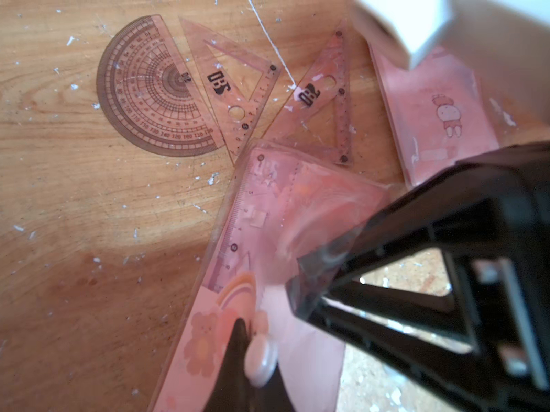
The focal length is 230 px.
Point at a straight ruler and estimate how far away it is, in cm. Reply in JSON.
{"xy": [238, 228], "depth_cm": 13.3}
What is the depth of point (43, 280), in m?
0.115
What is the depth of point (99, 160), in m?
0.132
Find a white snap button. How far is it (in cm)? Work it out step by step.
Position in the image: (259, 360)
Edges: (258, 387), (263, 333)
Size in pixels = sqrt((263 - 258)^2 + (387 - 333)^2) = 54 px
Physical size: about 1.7 cm
Depth = focal length * physical size / size in pixels = 230 * 1.7 / 54 = 7.2 cm
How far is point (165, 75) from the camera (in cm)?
14.9
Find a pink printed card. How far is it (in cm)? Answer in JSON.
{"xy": [432, 114], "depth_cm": 16.8}
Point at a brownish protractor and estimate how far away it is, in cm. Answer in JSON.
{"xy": [150, 93], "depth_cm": 14.5}
